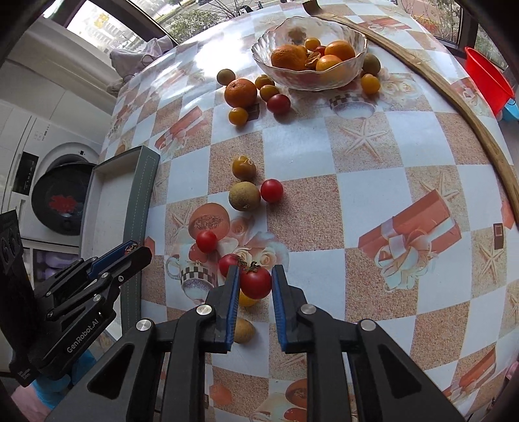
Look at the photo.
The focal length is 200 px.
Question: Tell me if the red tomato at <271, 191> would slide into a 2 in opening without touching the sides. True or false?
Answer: true

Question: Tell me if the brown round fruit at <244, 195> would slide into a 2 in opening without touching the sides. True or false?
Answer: true

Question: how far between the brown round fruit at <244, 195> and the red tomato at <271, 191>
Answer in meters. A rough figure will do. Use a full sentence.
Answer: Measured point to point, the brown round fruit at <244, 195> and the red tomato at <271, 191> are 0.02 m apart.

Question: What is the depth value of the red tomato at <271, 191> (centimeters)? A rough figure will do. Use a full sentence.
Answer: From the lens, the red tomato at <271, 191> is about 16 cm away.

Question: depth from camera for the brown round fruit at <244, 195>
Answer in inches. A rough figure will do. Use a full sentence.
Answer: The brown round fruit at <244, 195> is at a depth of 7 in.

